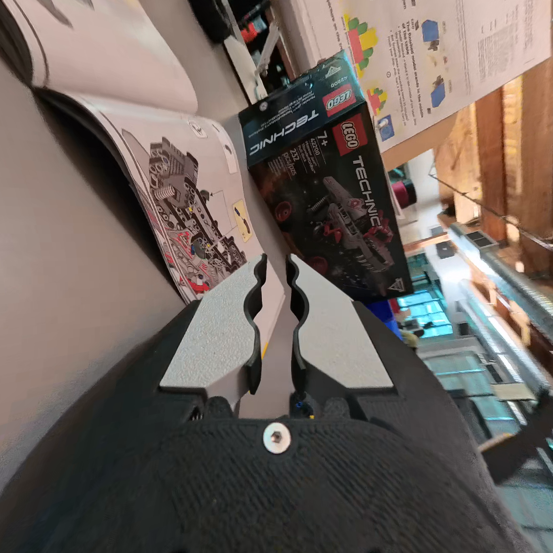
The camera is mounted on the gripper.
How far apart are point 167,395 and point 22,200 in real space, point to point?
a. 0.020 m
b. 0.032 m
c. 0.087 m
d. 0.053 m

c

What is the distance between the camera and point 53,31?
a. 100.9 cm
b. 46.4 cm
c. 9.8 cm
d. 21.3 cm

c

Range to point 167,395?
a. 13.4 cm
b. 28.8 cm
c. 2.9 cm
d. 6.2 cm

d

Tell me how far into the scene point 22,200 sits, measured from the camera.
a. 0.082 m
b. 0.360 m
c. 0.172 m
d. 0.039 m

a

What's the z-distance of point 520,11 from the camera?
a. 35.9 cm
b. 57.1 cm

a

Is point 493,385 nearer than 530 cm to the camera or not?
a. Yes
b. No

a

